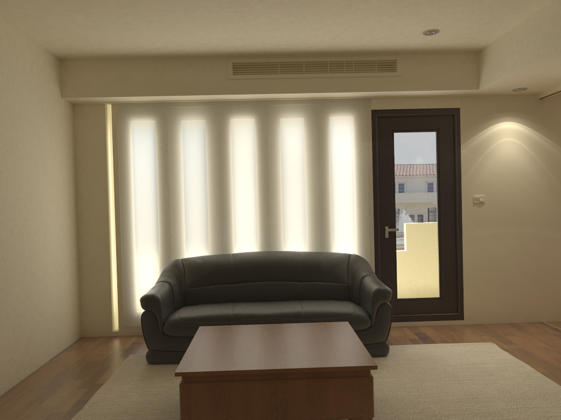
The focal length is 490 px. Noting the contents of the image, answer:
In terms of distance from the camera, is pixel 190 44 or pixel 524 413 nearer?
pixel 524 413

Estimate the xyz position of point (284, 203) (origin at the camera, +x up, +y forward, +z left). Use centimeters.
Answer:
(7, 544, -4)

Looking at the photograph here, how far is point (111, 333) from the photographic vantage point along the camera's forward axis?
543cm

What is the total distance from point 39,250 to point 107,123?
169 cm

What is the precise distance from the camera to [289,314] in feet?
14.5

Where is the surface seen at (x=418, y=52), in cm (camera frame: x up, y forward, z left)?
(167, 515, -147)

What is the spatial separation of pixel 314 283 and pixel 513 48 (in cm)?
292

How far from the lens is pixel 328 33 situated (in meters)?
4.47

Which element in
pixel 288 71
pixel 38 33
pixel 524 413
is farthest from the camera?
pixel 288 71

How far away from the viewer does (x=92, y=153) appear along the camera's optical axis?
5.39 metres

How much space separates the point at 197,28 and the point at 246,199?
191 centimetres

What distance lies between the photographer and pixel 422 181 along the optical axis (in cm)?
555

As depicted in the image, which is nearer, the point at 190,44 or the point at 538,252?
the point at 190,44

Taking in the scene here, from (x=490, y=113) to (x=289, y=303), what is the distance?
3.15 meters

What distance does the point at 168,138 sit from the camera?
17.7ft

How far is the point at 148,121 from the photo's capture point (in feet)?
17.7

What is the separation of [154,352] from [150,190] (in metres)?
1.84

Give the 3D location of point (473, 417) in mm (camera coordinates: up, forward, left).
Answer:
(-1372, 3206, -1274)

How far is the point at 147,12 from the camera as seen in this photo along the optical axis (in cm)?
389

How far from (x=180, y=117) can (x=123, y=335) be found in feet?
8.28

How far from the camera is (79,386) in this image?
3949 millimetres

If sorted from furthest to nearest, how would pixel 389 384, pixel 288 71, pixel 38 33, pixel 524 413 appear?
1. pixel 288 71
2. pixel 38 33
3. pixel 389 384
4. pixel 524 413
